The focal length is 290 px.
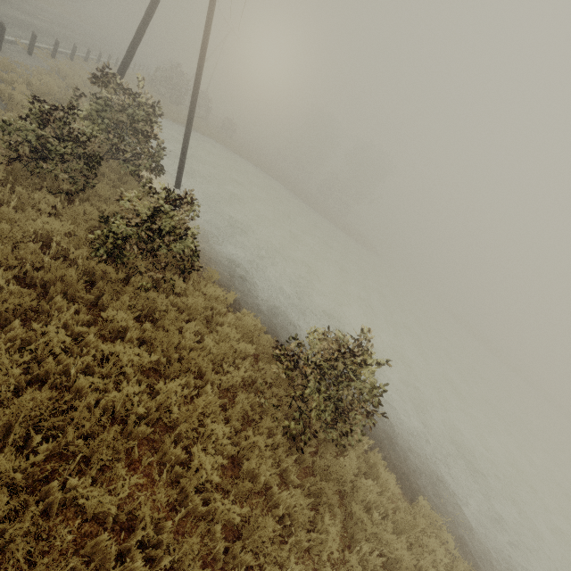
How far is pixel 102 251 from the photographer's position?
19.2ft

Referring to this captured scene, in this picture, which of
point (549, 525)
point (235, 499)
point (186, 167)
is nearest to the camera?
point (235, 499)

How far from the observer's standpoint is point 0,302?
13.2ft

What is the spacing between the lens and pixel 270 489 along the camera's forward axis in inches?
196

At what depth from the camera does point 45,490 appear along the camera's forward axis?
3.15 metres

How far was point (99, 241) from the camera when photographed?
5.79m

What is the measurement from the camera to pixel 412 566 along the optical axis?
16.2 feet

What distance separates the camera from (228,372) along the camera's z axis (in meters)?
6.46

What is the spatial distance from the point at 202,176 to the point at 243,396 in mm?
16440

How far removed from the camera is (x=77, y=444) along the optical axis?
3.57 metres

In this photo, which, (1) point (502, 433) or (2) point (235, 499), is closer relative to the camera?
(2) point (235, 499)

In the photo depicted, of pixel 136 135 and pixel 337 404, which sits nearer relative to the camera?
pixel 337 404

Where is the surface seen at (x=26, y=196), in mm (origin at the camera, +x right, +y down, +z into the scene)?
(-5454, -1868, 6008)

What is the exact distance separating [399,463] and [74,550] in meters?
7.61

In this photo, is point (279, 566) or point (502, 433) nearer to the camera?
point (279, 566)

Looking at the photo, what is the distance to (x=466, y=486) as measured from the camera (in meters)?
9.51

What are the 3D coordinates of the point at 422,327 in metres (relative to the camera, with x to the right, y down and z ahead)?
(13.42, 4.15, 27.98)

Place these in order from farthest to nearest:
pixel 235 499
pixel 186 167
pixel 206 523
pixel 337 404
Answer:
1. pixel 186 167
2. pixel 337 404
3. pixel 235 499
4. pixel 206 523

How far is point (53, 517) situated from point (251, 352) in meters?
4.17

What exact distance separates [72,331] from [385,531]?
22.5 feet

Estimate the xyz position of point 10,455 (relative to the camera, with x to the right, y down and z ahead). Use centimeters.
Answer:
(-289, 179, 300)
